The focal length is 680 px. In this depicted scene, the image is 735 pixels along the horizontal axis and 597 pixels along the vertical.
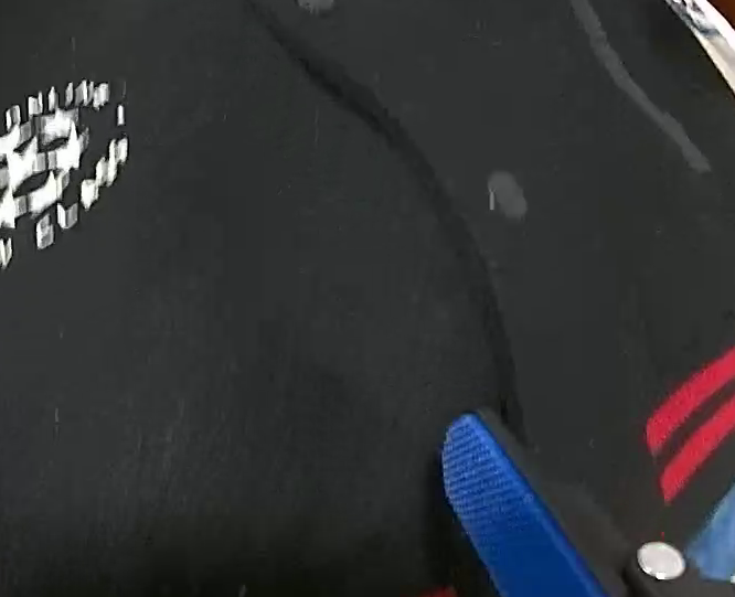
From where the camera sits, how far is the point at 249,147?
169 millimetres

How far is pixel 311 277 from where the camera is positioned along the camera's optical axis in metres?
0.15

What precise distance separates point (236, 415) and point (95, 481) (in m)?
0.03

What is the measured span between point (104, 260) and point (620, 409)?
0.15m

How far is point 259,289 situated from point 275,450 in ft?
0.12

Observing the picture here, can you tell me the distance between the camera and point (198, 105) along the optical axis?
0.17 m

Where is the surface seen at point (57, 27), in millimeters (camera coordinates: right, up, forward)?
(-95, 87, 187)

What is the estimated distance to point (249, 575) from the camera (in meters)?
0.12

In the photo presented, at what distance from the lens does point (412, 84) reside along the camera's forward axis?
0.21 meters

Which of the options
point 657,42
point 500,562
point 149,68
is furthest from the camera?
point 657,42

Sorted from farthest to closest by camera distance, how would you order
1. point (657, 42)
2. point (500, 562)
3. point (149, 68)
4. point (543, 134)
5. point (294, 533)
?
1. point (657, 42)
2. point (543, 134)
3. point (149, 68)
4. point (294, 533)
5. point (500, 562)

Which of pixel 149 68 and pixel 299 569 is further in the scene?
pixel 149 68

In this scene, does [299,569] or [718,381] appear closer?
[299,569]

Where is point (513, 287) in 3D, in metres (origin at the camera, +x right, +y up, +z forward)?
(0.039, 0.002, 0.175)

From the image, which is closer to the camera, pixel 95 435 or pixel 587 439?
pixel 95 435

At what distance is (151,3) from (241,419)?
15.5 centimetres

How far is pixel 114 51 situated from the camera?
0.18 m

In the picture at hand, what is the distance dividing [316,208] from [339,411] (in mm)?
51

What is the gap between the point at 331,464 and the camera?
5.21 inches

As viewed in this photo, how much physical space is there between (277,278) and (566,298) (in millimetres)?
87

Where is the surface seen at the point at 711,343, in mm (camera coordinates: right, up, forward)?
(139, -20, 245)

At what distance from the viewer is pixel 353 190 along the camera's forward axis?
171mm

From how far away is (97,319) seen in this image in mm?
130
